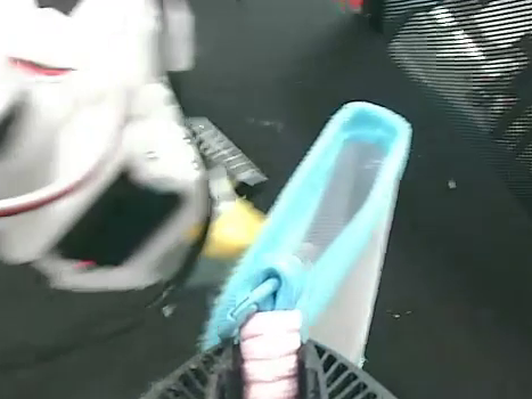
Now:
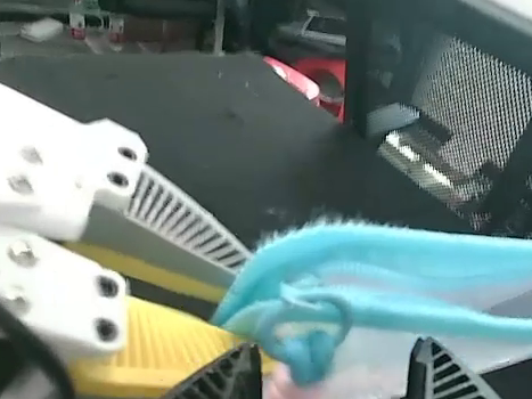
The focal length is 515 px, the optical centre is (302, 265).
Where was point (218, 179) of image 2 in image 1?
[217, 82]
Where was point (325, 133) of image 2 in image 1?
[335, 26]
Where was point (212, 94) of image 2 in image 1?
out of view
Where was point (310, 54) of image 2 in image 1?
out of view
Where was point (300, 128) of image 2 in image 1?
[309, 18]
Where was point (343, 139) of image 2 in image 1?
[354, 33]
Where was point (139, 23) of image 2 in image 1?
out of view
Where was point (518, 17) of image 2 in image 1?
out of view
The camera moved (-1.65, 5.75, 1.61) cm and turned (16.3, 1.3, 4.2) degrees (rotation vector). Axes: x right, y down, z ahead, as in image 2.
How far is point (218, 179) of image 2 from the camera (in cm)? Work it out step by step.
Match in image 1: (217, 82)
Lens distortion: small
Without the rotation = (217, 82) rotated by (-16.3, -1.3, -4.2) degrees = (203, 242)
Shift in y = 242 - 179 = 63 px
Pixels from centre = 242 - 265 = -23 px
Depth = (focal length * move down - pixels from centre * move ahead) / shift = (515 * 5.75 - (-23) * 1.61) / 63 = (2961.25 - (-37.03)) / 63 = 2998.28 / 63 = 47.6 cm
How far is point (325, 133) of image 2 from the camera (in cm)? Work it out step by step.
Match in image 1: (335, 26)
Lens distortion: small
Without the rotation = (335, 26) rotated by (-16.3, -1.3, -4.2) degrees = (310, 186)
Shift in y = 186 - 133 = 53 px
Pixels from centre = 186 - 265 = -79 px
Depth = (focal length * move down - pixels from centre * move ahead) / shift = (515 * 5.75 - (-79) * 1.61) / 53 = (2961.25 - (-127.19)) / 53 = 3088.44 / 53 = 58.3 cm
